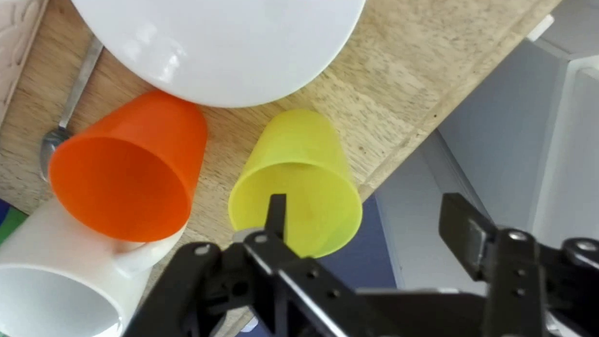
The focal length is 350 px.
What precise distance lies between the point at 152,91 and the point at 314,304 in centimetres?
21.2

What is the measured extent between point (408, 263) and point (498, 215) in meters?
0.15

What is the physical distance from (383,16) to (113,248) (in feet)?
0.73

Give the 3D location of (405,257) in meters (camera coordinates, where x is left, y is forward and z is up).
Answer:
(-0.167, 0.560, -0.141)

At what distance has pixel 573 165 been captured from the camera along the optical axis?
1.056 ft

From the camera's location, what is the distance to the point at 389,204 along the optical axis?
0.65 meters

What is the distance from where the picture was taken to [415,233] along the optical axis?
580mm

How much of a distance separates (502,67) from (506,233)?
36.5 centimetres

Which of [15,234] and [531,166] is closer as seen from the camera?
[15,234]

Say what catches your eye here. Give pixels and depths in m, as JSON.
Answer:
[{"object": "yellow cup", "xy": [297, 144], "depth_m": 0.186}, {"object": "wood table", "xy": [393, 99], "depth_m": 0.247}, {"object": "white plate", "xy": [224, 42], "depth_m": 0.225}, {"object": "spoon", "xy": [79, 85], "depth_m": 0.246}, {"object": "white mug", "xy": [50, 284], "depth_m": 0.232}, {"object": "orange cup", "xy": [132, 162], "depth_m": 0.246}]

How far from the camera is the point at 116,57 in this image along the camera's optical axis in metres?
0.22

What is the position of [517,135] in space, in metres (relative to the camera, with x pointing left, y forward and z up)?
(-0.246, 0.401, 0.037)

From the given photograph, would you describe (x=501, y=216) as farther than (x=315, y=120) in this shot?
Yes

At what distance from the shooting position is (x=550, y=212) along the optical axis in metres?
0.37

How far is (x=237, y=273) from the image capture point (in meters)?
0.11

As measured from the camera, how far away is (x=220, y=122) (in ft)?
0.86

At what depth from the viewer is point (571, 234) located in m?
0.34

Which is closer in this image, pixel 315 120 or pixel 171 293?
pixel 171 293
